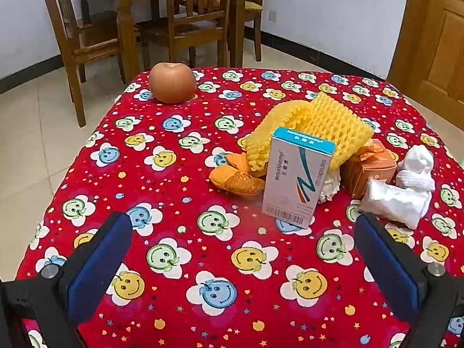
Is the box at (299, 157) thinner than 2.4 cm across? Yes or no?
No.
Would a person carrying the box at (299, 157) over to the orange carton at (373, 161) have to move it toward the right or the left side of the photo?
right
